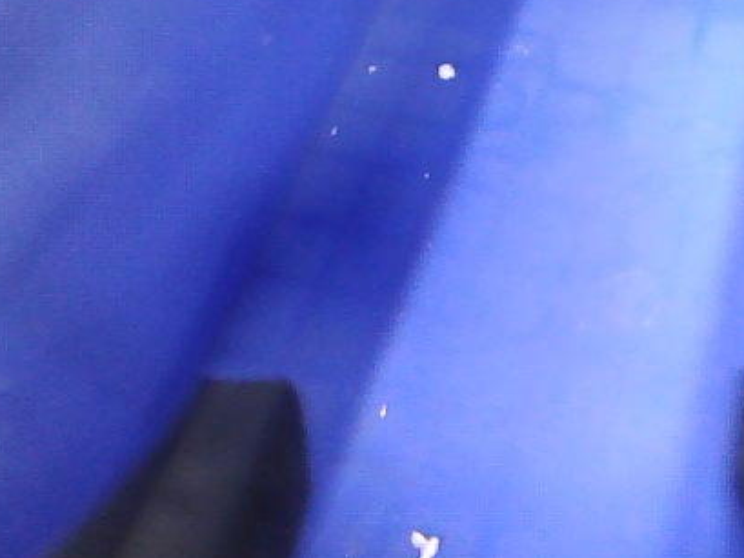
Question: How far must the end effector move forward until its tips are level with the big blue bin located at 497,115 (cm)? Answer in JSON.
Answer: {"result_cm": 28.4}

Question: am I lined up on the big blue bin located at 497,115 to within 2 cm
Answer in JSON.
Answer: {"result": false}

